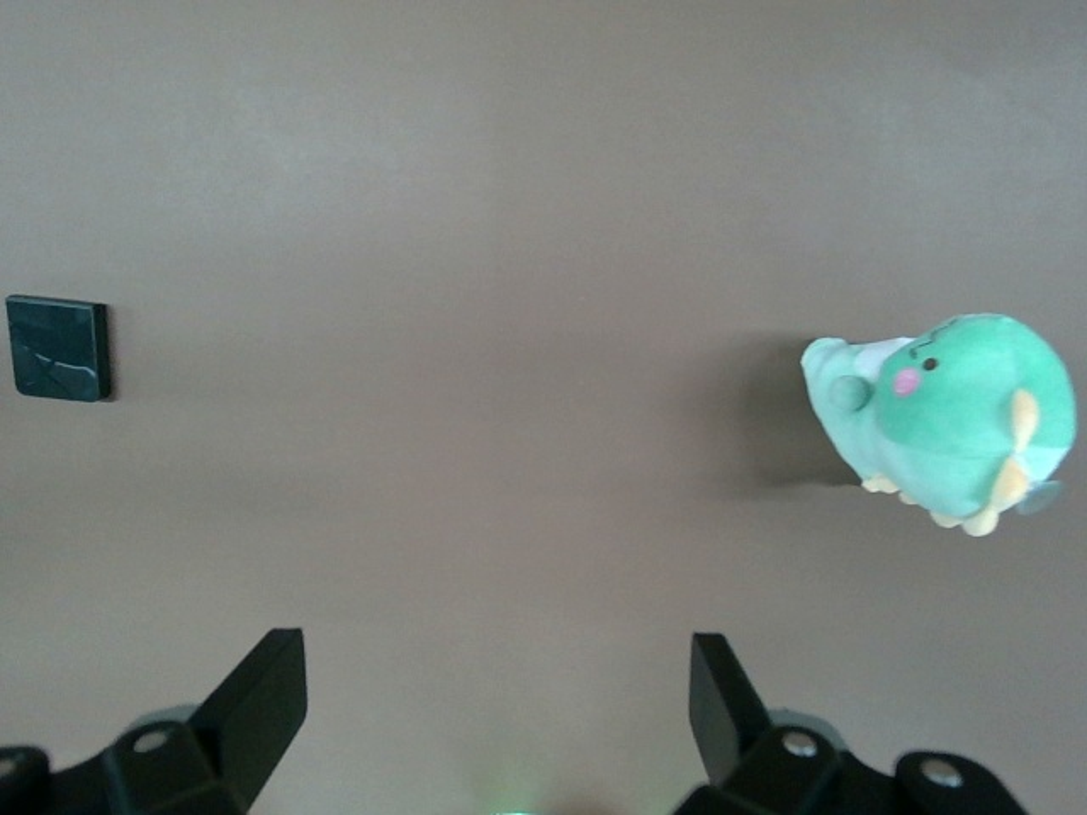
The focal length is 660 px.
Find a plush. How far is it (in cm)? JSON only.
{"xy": [951, 418], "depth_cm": 37.5}
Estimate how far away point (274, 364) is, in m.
0.556
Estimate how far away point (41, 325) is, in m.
0.538
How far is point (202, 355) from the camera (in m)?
0.556
